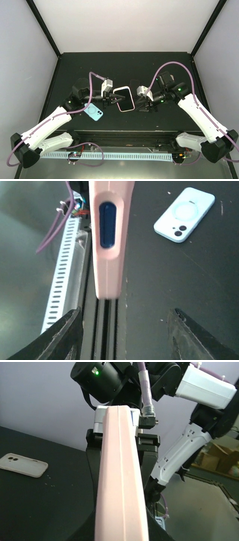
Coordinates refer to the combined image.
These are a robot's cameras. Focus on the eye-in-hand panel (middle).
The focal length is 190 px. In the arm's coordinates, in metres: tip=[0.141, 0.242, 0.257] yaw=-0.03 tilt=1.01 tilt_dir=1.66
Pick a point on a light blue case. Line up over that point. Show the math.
Light blue case: at (184, 215)
Spot straight below the gripper: (153, 351)
Offset right in the picture ≈ 0.093 m
Offset up in the picture ≈ 0.272 m
Picture right, in the arm's axes = (cos(yaw), sin(yaw)) = (cos(-0.03), sin(-0.03)) = (1.000, -0.030)
Picture up, in the arm's axes = (-sin(yaw), cos(yaw)) = (0.030, 1.000)
Move = offset right * picture right + offset up * picture up = 0.093 * (1.000, -0.030) + 0.272 * (0.030, 1.000) = (0.101, 0.269) m
New position = tip + move = (0.141, 0.242) + (0.101, 0.269) = (0.242, 0.511) m
Distance to move = sqrt(0.101^2 + 0.269^2) = 0.287 m
Lined up before the move (within 0.02 m)? 0.287 >= 0.02, so no
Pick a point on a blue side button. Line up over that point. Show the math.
Blue side button: at (106, 225)
Spot straight below the gripper: (153, 351)
Offset right in the picture ≈ 0.004 m
Offset up in the picture ≈ 0.018 m
Picture right, in the arm's axes = (cos(yaw), sin(yaw)) = (cos(-0.03), sin(-0.03)) = (1.000, -0.030)
Picture up, in the arm's axes = (-sin(yaw), cos(yaw)) = (0.030, 1.000)
Move = offset right * picture right + offset up * picture up = 0.004 * (1.000, -0.030) + 0.018 * (0.030, 1.000) = (0.005, 0.018) m
New position = tip + move = (0.141, 0.242) + (0.005, 0.018) = (0.146, 0.260) m
Distance to move = sqrt(0.005^2 + 0.018^2) = 0.019 m
Lined up before the move (within 0.02 m)? 0.019 < 0.02, so yes
